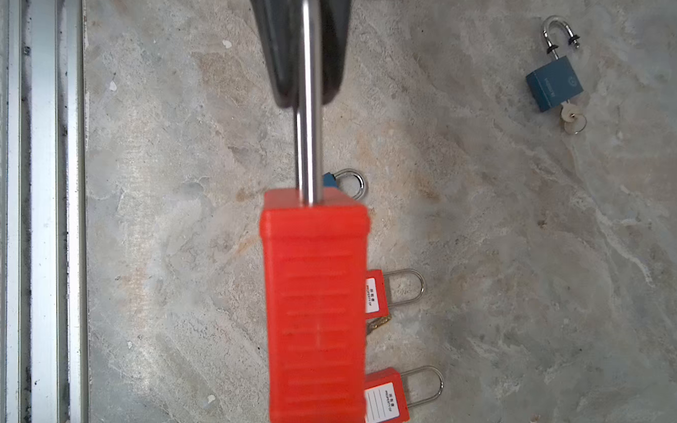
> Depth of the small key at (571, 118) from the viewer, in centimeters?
Close to 38.4 centimeters.
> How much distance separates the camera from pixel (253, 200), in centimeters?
It's roughly 31.2 centimeters from the lens.
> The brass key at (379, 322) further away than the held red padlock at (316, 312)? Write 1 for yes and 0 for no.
1
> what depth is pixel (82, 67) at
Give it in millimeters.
Depth: 298 millimeters.
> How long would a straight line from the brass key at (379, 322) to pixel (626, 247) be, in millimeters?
Around 272 millimeters.
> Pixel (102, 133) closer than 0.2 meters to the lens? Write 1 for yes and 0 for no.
0
